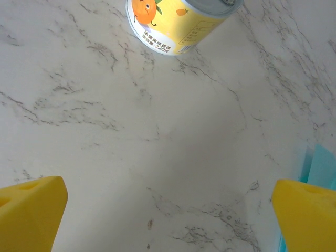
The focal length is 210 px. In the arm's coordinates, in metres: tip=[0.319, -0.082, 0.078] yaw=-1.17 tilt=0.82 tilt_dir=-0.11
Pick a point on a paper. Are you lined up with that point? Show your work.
Paper: pixel (320, 165)
Spot straight below the gripper: (127, 178)
Error right in the picture ≈ 0.244 m
Error up in the picture ≈ 0.009 m
Picture right, in the arm's axes = (cos(yaw), sin(yaw)) = (cos(-1.17), sin(-1.17)) = (0.390, -0.921)
Picture up, in the arm's axes = (-sin(yaw), cos(yaw)) = (0.921, 0.390)
Move = error right · picture right + error up · picture up = 0.244 · (0.390, -0.921) + 0.009 · (0.921, 0.390) = (0.103, -0.221) m
New position = tip + move = (0.319, -0.082) + (0.103, -0.221) = (0.422, -0.303) m
Distance to move = √(0.103² + (-0.221)²) = 0.244 m
Lined up (within 0.02 m)? 0.244 ≥ 0.02, so no
